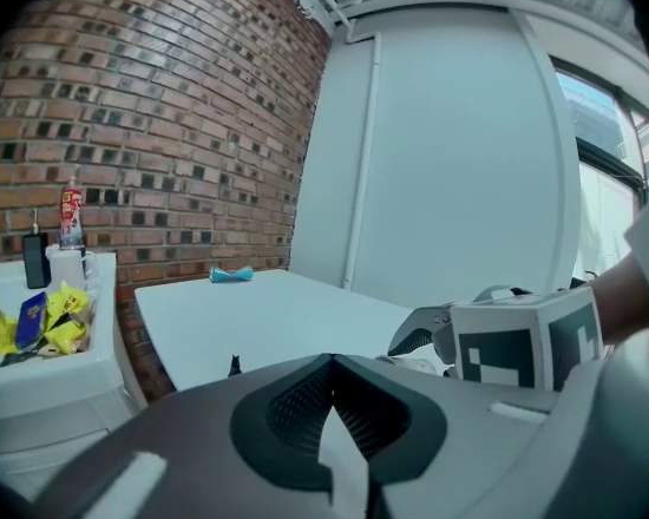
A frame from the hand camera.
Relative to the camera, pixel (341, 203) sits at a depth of 893 mm.
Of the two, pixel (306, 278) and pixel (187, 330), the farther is pixel (306, 278).
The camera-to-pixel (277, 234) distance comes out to 972 mm.
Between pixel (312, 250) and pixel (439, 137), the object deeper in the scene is pixel (312, 250).
